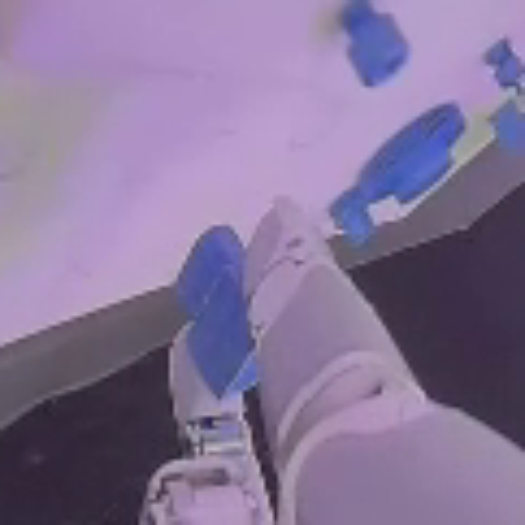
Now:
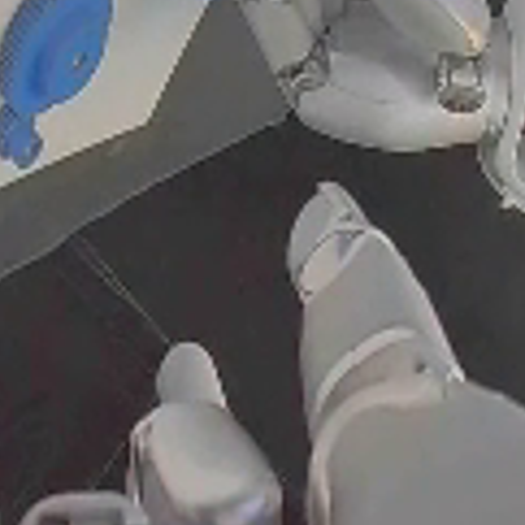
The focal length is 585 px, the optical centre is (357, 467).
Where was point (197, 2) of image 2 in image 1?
[481, 140]
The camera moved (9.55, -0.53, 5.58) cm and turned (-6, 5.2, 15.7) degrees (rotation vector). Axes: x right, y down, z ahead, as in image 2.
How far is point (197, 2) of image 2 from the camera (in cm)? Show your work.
Same point in image 1: (481, 140)
Lens distortion: too large to triangulate
Depth: about 31.6 cm
